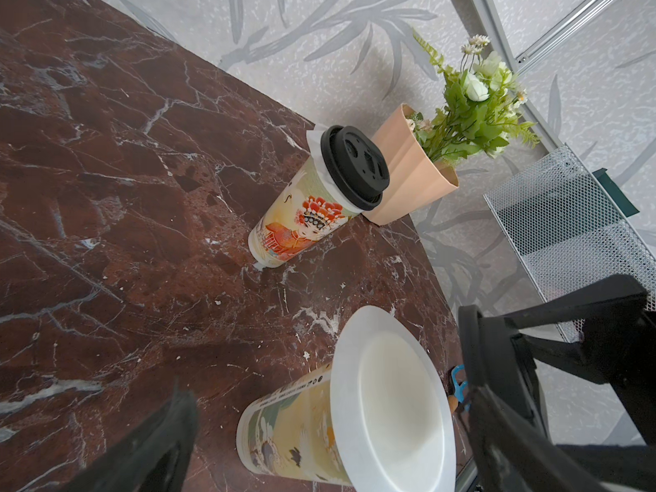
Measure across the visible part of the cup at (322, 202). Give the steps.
Real size ≈ 16.0 cm
Edge pixels: (292, 257), (362, 133)
Size in pixels = √((362 − 292)² + (257 − 133)²) = 142 px
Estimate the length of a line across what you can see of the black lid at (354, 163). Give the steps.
Real size ≈ 8.2 cm
Edge pixels: (327, 129), (381, 197)
Size in pixels = √((381 − 327)² + (197 − 129)²) = 87 px
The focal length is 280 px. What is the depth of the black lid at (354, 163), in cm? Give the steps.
Distance from the camera = focal length × real size / size in pixels = 280 × 8.2 / 87 = 26.4 cm
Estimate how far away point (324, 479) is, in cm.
18.7
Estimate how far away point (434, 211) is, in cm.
87.3
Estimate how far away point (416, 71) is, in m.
0.685
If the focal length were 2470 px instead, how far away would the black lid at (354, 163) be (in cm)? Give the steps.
Distance from the camera = focal length × real size / size in pixels = 2470 × 8.2 / 87 = 232.8 cm
